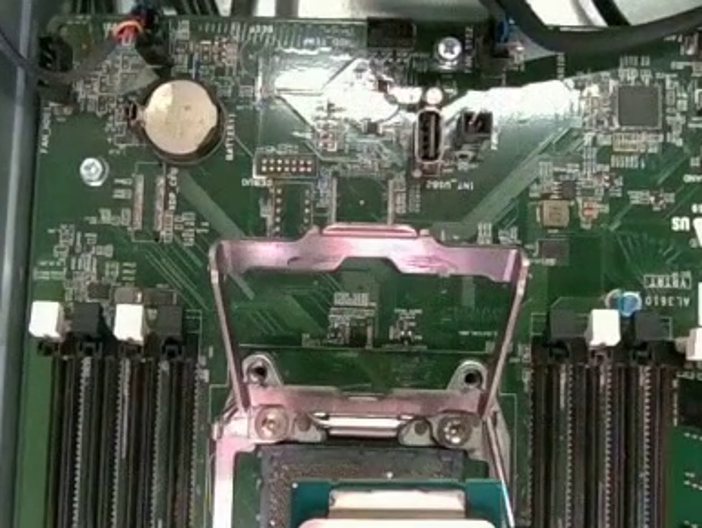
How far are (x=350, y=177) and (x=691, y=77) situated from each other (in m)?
0.10

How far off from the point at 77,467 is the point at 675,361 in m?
0.15

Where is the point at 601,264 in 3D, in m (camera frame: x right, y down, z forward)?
(0.066, 0.000, 0.191)

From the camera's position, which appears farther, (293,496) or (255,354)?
(255,354)

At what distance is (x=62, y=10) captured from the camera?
206 millimetres

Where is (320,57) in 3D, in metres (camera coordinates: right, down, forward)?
(-0.008, -0.056, 0.196)

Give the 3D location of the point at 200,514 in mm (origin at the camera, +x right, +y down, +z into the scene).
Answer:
(-38, 64, 185)

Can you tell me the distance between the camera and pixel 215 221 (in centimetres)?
19.3

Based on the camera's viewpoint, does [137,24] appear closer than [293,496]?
No

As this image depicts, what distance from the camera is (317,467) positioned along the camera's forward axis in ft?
0.60

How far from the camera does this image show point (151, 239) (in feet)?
0.63

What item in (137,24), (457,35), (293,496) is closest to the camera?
(293,496)

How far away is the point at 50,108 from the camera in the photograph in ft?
0.64

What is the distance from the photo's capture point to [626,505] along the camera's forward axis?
181mm

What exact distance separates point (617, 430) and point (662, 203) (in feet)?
0.20

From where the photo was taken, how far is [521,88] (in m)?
0.20

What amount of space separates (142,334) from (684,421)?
13.3 cm

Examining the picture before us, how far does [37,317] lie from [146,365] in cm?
2.9

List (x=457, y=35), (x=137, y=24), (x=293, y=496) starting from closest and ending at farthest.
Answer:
1. (x=293, y=496)
2. (x=137, y=24)
3. (x=457, y=35)

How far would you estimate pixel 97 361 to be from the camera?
0.607 ft

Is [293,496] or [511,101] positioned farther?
[511,101]

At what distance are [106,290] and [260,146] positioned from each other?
56mm

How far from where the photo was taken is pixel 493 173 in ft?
0.63
